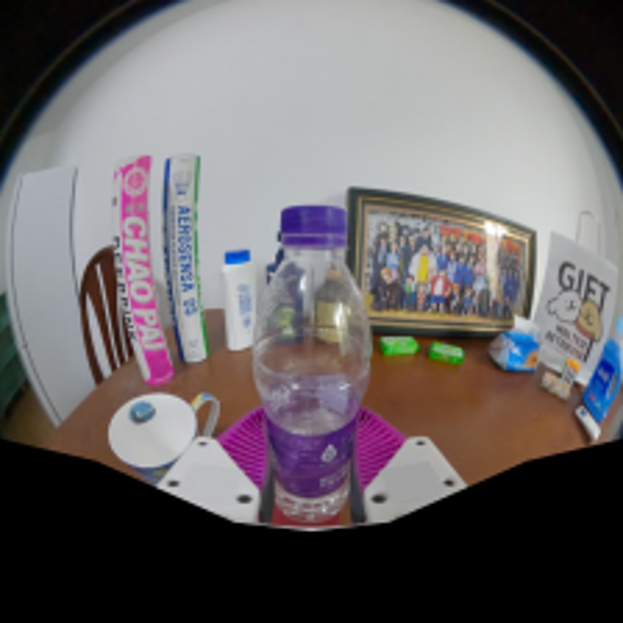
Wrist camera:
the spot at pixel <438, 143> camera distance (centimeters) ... 48
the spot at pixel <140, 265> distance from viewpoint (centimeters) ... 29
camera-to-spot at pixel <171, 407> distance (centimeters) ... 20
